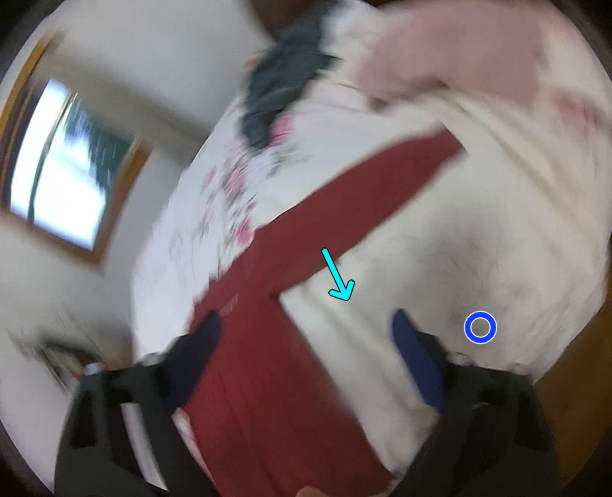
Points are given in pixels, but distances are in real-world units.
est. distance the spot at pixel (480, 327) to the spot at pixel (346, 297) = 7 inches
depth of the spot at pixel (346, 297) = 12 inches
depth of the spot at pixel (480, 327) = 8 inches
